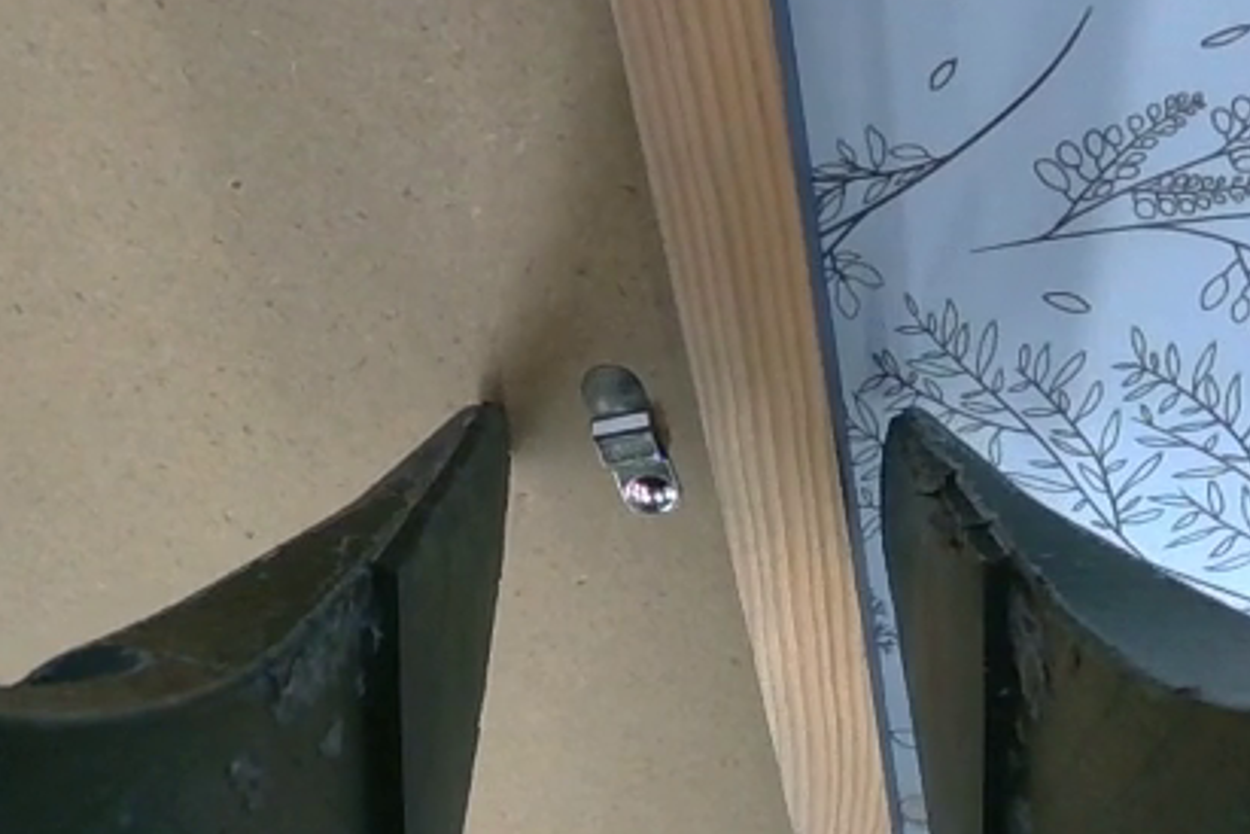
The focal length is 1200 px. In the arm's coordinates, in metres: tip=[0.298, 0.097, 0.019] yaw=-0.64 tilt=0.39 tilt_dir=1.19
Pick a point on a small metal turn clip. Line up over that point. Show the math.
Small metal turn clip: at (631, 445)
Spot straight below the gripper: (692, 437)
Offset right in the image: about -0.009 m
Offset up in the image: about -0.005 m
Image right, in the arm's axes = (cos(yaw), sin(yaw)) = (cos(-0.64), sin(-0.64)) = (0.802, -0.597)
Image up, in the arm's axes = (-sin(yaw), cos(yaw)) = (0.597, 0.802)
Move = offset right * image right + offset up * image up = -0.009 * (0.802, -0.597) + (-0.005) * (0.597, 0.802) = (-0.010, 0.001) m
Target = tip + move = (0.298, 0.097) + (-0.010, 0.001) = (0.288, 0.098) m
Distance to move = sqrt((-0.010)^2 + 0.001^2) = 0.010 m
Lined up before moving (within 0.02 m)? 0.010 < 0.02, so yes
